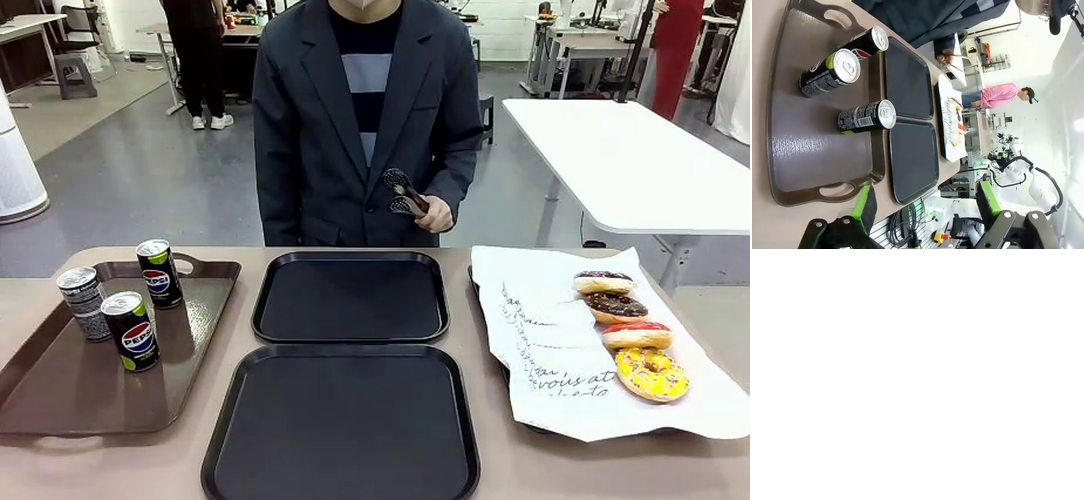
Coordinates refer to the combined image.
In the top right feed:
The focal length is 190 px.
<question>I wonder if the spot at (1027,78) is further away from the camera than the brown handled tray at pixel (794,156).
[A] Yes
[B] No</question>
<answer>[A]</answer>
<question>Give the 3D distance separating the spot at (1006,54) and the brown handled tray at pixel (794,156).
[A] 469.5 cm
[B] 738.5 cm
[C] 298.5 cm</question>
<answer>[A]</answer>
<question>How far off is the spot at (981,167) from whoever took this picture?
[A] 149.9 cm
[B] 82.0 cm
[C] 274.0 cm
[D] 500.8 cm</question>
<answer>[C]</answer>
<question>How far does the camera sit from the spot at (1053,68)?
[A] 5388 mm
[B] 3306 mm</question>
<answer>[B]</answer>
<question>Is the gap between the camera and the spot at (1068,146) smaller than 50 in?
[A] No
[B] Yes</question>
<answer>[A]</answer>
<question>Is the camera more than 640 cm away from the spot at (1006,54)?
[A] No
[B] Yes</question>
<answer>[A]</answer>
